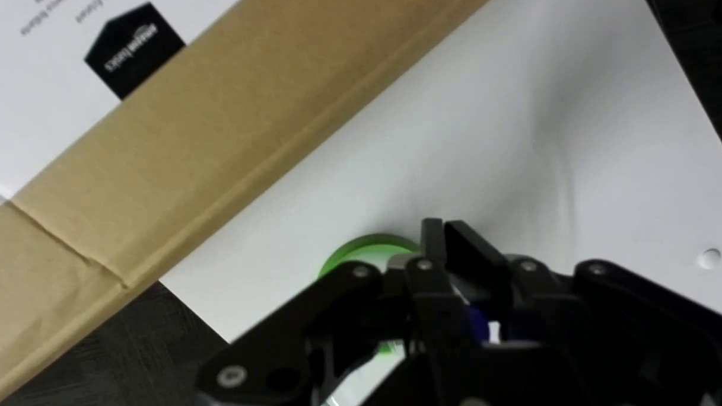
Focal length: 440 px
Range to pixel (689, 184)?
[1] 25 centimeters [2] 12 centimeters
1

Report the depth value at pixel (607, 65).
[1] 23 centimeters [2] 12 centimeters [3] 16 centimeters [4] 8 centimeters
1

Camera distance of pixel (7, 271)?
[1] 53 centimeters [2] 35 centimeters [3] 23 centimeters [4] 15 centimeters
4

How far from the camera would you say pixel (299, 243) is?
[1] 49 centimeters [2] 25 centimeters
2

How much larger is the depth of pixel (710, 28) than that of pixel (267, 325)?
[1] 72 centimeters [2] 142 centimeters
1

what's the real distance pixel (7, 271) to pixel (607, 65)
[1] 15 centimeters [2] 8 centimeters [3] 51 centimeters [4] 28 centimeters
4

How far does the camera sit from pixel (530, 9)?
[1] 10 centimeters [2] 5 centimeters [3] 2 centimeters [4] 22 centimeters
4

